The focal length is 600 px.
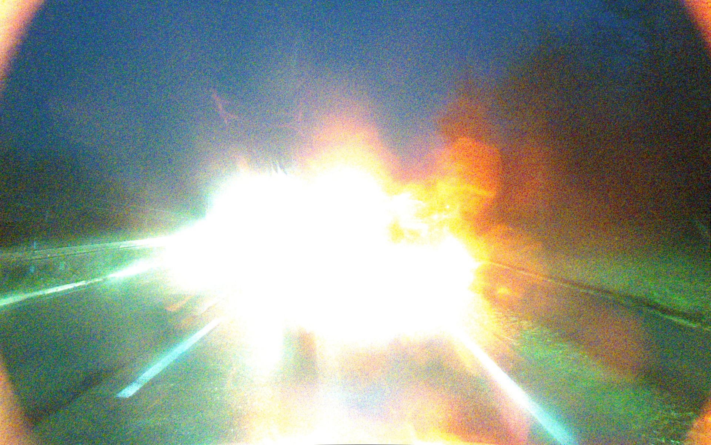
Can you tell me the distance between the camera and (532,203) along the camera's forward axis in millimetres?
28161

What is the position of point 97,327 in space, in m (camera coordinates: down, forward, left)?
(1.41, 8.17, 3.60)

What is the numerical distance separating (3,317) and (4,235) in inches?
989

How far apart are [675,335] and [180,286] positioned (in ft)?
31.4

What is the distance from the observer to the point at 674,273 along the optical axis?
1338 centimetres

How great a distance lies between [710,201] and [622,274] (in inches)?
101

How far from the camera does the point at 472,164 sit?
3859cm

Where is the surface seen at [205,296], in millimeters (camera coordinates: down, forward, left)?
(1458, 11812, 3075)

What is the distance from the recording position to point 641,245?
54.0 ft

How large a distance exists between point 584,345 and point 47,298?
9.24 m

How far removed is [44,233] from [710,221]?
3163 cm

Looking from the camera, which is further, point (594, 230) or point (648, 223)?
point (594, 230)

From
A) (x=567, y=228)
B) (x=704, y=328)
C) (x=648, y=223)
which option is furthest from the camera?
(x=567, y=228)

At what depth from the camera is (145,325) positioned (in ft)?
28.1

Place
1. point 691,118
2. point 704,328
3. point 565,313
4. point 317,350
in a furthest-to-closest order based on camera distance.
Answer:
point 691,118, point 565,313, point 704,328, point 317,350

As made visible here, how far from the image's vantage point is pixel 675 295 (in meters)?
12.0

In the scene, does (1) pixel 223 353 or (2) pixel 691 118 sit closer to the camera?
(1) pixel 223 353

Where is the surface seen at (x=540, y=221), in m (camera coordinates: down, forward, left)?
(0.10, 26.44, -7.93)

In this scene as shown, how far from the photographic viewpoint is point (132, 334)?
301 inches

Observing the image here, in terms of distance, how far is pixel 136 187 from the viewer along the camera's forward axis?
31.9m

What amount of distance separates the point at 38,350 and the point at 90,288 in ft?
23.6

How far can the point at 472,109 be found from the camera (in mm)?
39778

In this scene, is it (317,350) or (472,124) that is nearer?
(317,350)
